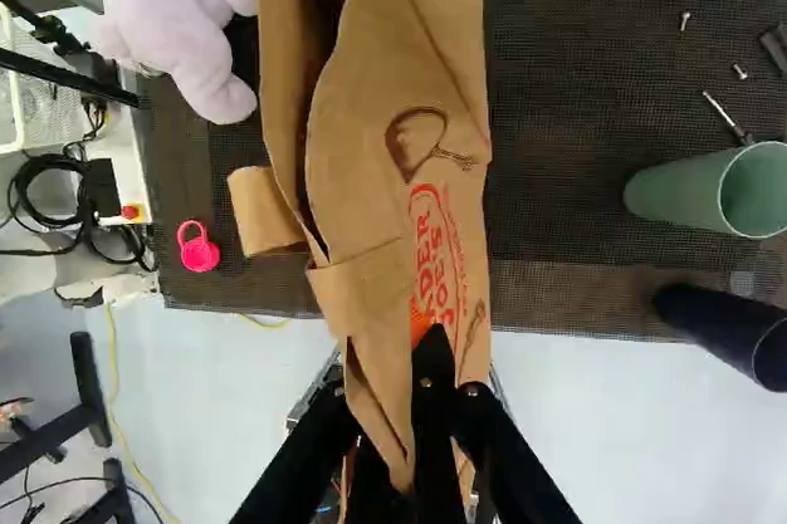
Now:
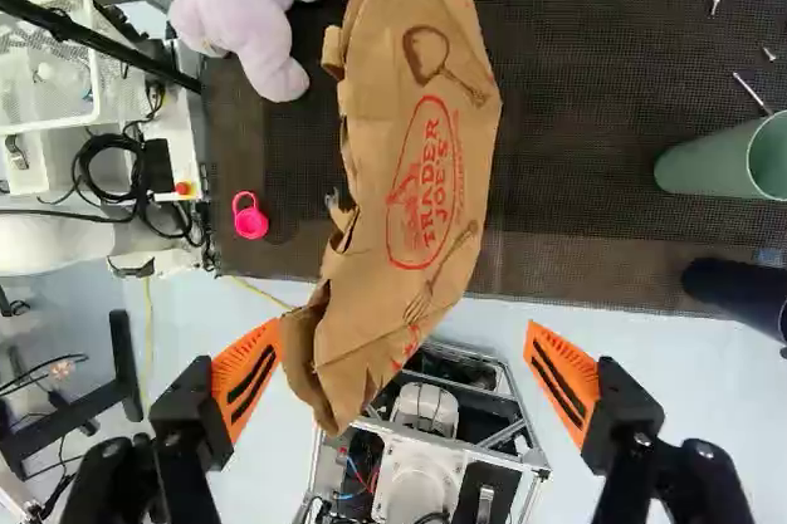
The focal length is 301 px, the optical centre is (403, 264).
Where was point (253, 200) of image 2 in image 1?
[200, 230]
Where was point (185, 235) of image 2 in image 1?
[138, 259]
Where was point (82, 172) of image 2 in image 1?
[19, 198]
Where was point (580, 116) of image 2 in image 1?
[547, 137]
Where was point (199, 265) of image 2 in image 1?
[155, 290]
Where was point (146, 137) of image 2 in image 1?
[89, 157]
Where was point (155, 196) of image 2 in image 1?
[101, 220]
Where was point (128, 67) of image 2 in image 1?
[57, 86]
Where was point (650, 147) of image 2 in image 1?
[619, 169]
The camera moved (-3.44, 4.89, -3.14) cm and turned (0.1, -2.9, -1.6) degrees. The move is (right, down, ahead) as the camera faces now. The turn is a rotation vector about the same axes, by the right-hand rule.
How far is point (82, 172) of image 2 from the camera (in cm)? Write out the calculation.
Same point in image 1: (19, 198)
Lens distortion: too large to triangulate
Depth: about 65.8 cm
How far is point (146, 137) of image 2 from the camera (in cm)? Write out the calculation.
Same point in image 1: (89, 157)
Lens distortion: too large to triangulate
Depth: about 68.2 cm
